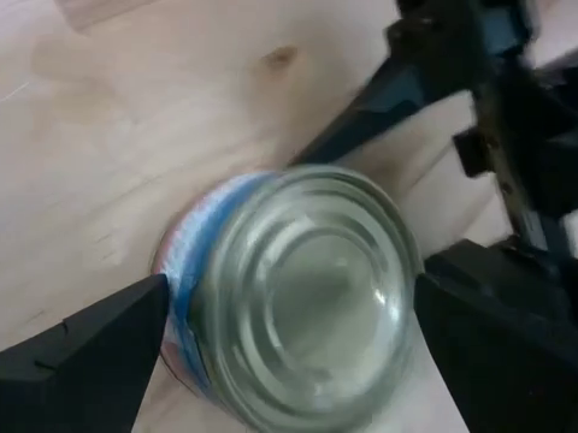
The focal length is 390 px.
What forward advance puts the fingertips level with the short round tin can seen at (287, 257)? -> about 0.3in
